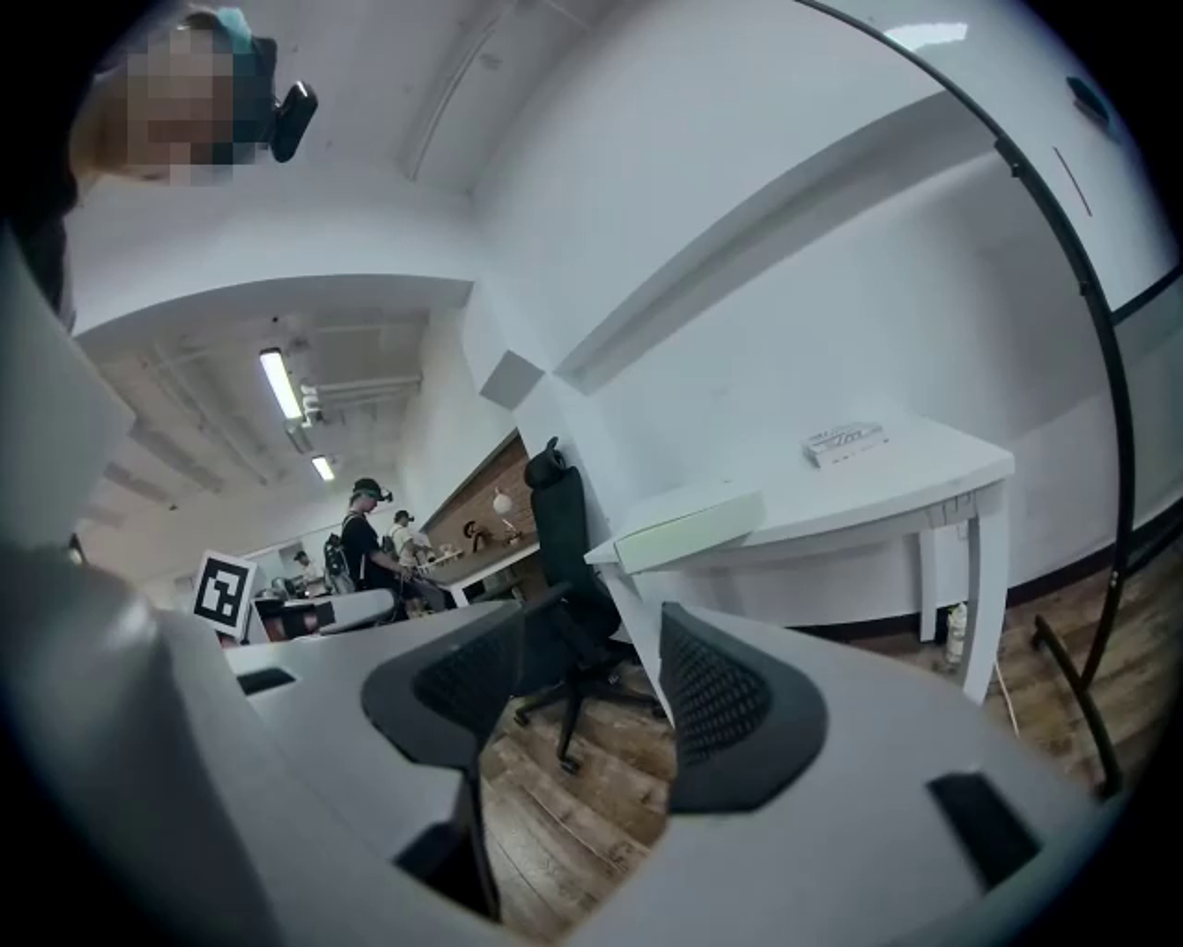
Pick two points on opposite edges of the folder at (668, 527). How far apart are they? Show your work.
Real size ≈ 24.9 cm
Edge pixels: (616, 547), (762, 494)
Size in pixels = √((762 − 616)² + (547 − 494)²) = 155 px
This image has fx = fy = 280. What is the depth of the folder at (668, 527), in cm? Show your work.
Depth = focal length × real size ÷ size in pixels = 280 × 24.9 ÷ 155 = 45.0 cm
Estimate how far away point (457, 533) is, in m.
3.327
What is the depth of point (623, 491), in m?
1.304
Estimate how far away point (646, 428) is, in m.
1.182
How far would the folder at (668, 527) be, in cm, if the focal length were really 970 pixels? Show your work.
Depth = focal length × real size ÷ size in pixels = 970 × 24.9 ÷ 155 = 155.8 cm
